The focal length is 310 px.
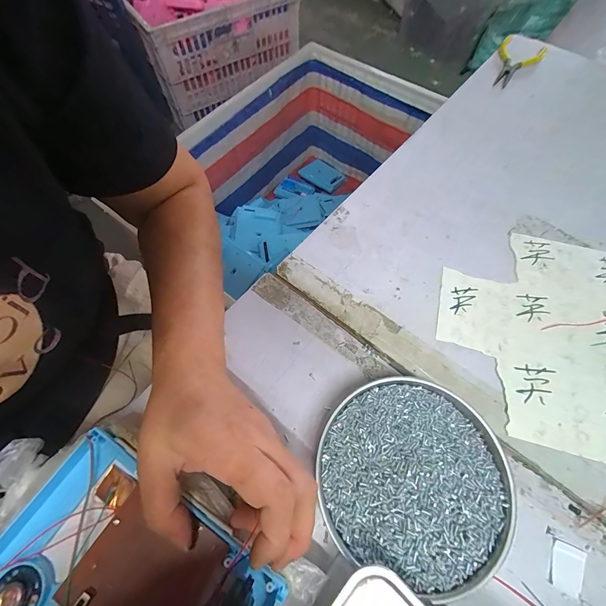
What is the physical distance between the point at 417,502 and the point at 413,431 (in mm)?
48

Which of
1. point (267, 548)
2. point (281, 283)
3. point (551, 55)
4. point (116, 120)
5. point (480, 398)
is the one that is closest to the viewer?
point (267, 548)

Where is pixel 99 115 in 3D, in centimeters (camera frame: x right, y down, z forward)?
(-13.9, -12.8, 21.1)

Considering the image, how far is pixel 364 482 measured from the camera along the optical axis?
9.19 inches

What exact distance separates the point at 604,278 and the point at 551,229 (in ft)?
0.228

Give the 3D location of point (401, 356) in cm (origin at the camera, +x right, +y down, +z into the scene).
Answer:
(8.7, 4.8, 27.3)

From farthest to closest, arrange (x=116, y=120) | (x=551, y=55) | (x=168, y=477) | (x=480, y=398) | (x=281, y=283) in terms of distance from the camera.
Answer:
(x=551, y=55)
(x=281, y=283)
(x=480, y=398)
(x=116, y=120)
(x=168, y=477)

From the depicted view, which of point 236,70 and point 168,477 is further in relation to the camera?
point 236,70

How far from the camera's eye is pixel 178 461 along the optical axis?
7.40 inches

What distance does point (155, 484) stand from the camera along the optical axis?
0.607 feet

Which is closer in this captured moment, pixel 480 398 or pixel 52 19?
pixel 52 19

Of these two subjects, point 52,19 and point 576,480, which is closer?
point 52,19

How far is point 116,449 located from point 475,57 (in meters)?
2.156

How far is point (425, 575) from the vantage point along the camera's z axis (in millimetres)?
200

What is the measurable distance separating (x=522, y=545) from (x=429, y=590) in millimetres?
82

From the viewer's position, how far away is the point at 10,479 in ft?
0.714

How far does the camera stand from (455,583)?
19.7 cm

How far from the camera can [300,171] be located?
1.275 metres

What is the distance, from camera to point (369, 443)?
0.243 m

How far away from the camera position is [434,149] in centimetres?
38.3

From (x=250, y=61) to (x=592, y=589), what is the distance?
170.2 cm

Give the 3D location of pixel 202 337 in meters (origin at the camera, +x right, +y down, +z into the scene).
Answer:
(-0.079, 0.027, 0.244)

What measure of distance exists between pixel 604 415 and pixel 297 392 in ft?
0.818
